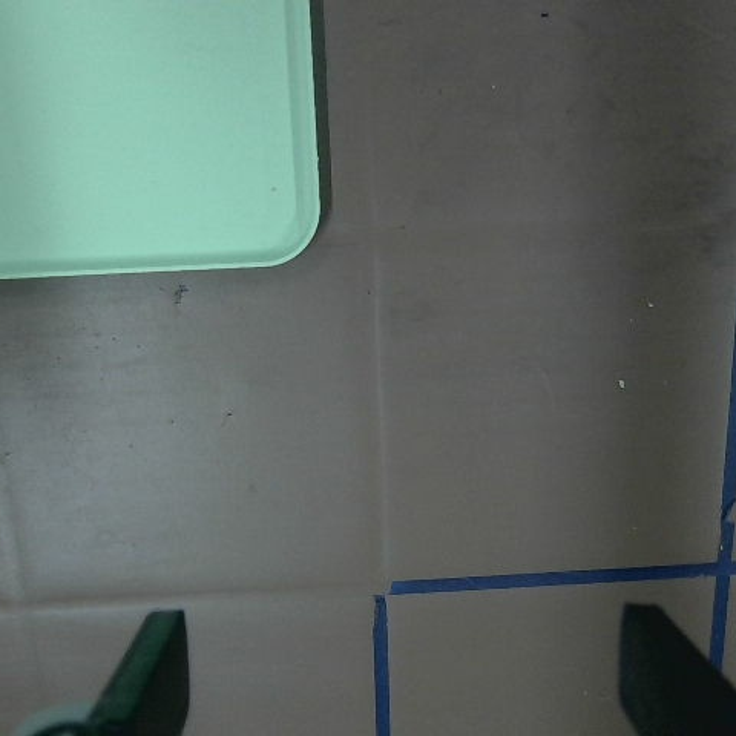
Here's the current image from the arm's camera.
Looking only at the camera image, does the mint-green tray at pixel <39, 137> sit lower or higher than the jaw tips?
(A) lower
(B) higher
B
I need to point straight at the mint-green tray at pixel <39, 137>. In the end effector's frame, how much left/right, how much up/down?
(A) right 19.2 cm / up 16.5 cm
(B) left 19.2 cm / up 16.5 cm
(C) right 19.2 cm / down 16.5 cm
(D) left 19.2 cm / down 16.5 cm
B
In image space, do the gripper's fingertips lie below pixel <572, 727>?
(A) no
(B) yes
A
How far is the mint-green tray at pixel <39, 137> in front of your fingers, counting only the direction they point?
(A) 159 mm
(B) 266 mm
B
